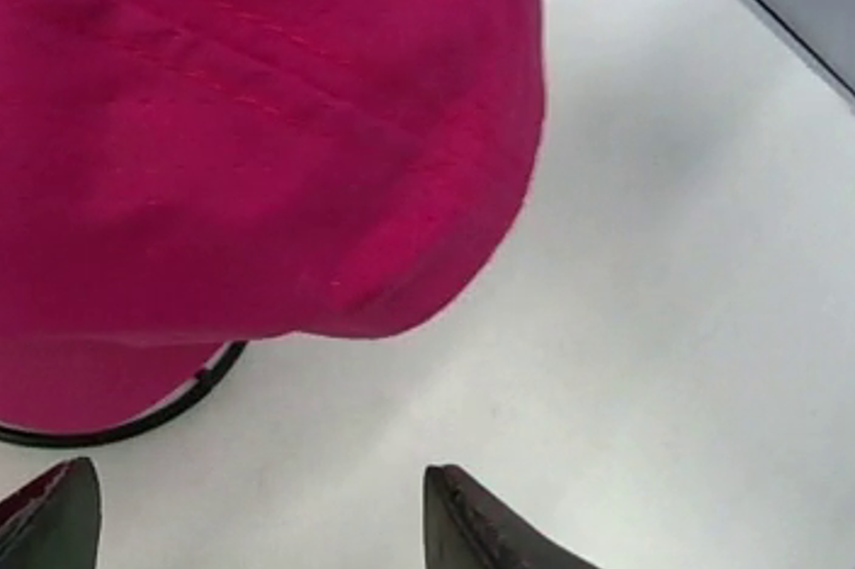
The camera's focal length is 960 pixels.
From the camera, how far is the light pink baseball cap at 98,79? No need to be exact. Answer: approximately 12 cm
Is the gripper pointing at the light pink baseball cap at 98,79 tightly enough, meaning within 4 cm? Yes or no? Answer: no
